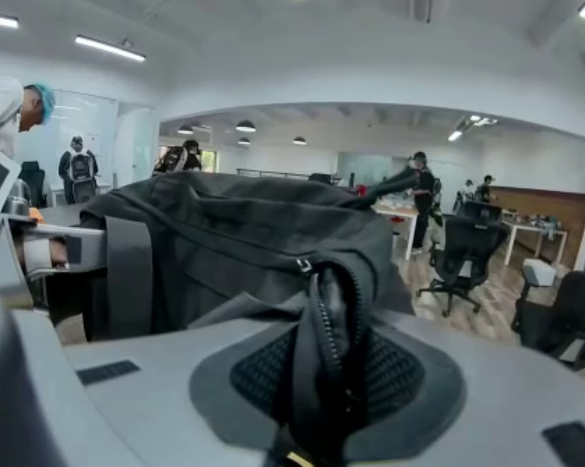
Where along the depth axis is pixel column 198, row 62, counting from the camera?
Approximately 3395 millimetres.
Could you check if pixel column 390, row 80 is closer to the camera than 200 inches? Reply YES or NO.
YES
